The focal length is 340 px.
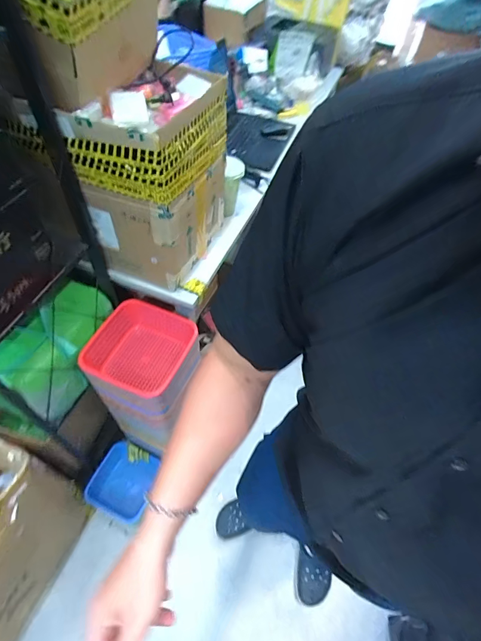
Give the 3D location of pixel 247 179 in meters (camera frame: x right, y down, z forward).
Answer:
(0.022, -0.450, 1.093)

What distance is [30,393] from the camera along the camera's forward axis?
0.72 meters

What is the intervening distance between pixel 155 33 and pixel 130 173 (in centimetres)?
39.2

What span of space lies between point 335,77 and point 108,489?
209.8 cm

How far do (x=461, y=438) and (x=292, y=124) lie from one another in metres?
1.44

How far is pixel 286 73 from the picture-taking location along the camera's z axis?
56.81 inches

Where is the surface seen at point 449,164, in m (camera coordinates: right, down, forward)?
(0.095, -0.071, 0.156)

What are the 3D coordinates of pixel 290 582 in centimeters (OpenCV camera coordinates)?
(16.2, 84.3, 109.8)

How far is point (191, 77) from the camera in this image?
70.4 centimetres

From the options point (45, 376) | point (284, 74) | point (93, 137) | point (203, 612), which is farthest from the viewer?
point (284, 74)

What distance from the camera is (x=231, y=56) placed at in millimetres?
1349

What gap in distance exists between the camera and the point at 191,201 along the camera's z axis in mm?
720

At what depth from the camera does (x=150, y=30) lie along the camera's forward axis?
696 millimetres

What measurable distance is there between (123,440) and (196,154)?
3.064 ft

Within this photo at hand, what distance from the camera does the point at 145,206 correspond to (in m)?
0.64

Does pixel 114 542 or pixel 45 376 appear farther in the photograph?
pixel 114 542

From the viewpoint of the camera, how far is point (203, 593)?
41.49 inches

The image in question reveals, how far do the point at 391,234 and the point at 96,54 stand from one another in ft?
2.14

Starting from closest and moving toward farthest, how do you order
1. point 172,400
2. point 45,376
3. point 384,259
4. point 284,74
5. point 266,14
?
point 384,259
point 45,376
point 172,400
point 284,74
point 266,14

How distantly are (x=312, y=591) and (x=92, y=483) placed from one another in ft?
2.54

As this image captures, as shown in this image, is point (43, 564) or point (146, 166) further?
point (43, 564)

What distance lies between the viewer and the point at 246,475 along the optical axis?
2.358 feet
